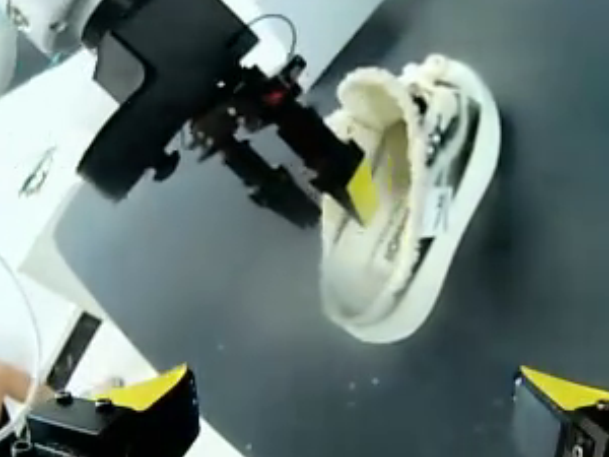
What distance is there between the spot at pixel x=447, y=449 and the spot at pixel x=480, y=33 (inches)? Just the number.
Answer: 17.3
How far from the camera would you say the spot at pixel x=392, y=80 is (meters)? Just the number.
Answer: 0.252
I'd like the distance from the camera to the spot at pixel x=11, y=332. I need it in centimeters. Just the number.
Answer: 144.1
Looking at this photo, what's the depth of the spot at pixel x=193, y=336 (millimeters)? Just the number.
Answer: 398
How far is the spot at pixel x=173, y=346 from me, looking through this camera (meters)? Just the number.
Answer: 0.404
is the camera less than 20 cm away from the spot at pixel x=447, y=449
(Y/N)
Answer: N
